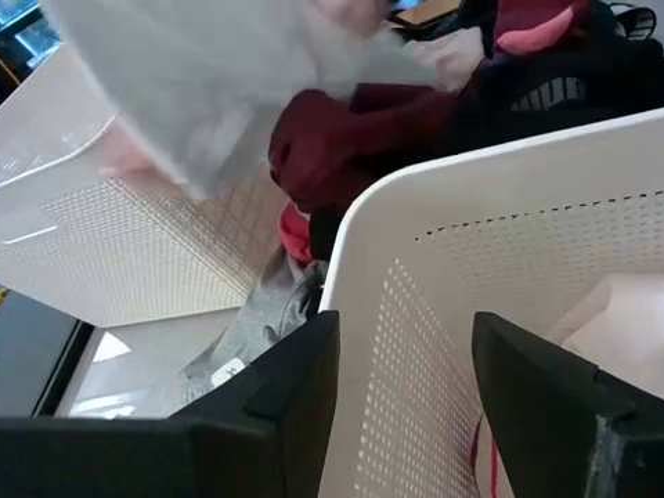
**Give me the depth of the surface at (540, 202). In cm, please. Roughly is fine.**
13

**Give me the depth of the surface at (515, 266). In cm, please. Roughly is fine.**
16

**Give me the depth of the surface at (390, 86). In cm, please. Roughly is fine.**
35

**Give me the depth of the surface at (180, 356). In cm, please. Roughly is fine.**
47

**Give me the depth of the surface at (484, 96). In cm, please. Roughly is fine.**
36

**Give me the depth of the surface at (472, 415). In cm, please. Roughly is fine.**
19

